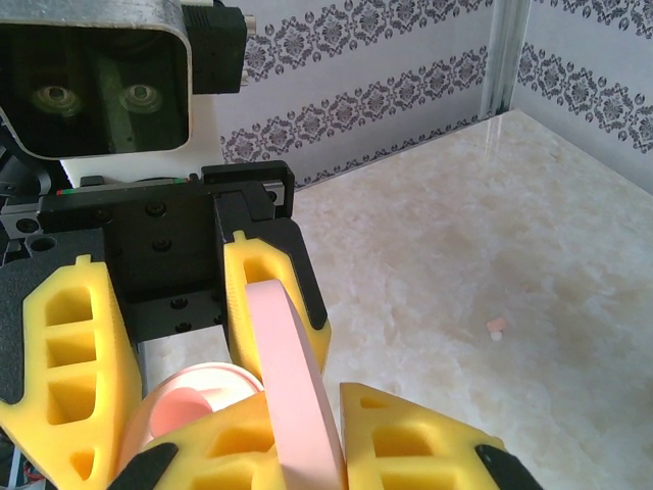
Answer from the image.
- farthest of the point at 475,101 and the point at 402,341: point at 475,101
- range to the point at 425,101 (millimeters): 733
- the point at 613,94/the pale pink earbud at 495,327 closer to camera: pale pink earbud at 495,327
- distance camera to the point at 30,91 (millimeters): 87
